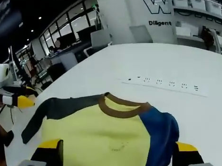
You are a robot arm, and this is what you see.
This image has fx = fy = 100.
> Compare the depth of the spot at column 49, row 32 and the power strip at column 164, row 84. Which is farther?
spot at column 49, row 32
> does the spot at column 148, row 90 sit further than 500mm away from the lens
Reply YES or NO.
NO.
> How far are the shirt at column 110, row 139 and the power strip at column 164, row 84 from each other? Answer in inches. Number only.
9.0
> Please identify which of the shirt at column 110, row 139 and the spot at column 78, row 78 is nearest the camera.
shirt at column 110, row 139
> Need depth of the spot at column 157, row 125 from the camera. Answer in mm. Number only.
162
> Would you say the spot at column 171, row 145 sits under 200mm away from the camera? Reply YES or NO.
YES.
